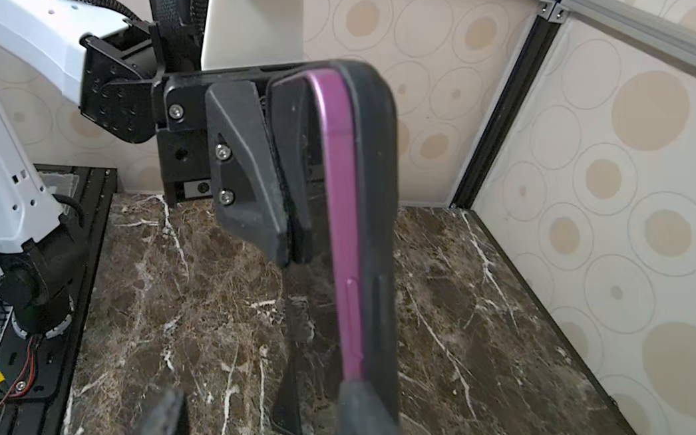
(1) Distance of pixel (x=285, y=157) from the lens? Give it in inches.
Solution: Seen from the camera, pixel (x=285, y=157) lies at a depth of 6.2in.
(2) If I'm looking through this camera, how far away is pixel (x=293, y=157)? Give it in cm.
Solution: Looking through the camera, pixel (x=293, y=157) is about 15.1cm away.
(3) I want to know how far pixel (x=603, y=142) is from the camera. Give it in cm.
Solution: The camera sees pixel (x=603, y=142) at a depth of 77.0cm.
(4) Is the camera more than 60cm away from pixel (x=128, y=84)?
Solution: no
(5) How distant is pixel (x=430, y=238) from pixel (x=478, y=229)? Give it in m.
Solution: Pixel (x=478, y=229) and pixel (x=430, y=238) sit about 0.117m from each other.
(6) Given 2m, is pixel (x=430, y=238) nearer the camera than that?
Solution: yes
